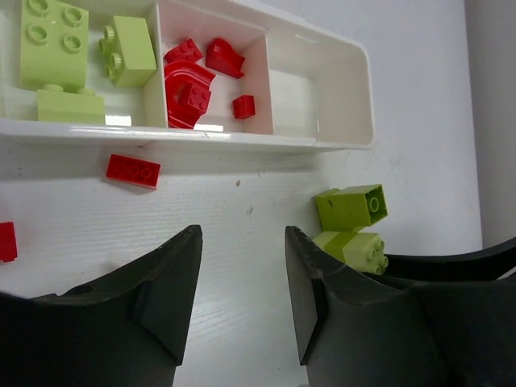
(1) Would the green brick located at column 126, row 44 have to move leftward in the image to sit directly above or below the red lego located at column 222, row 58?
Options: no | yes
Solution: no
(2) Sweeping your eyes across from the right edge, would the green brick located at column 126, row 44 be seen after or before the midpoint?
Options: after | before
Solution: after
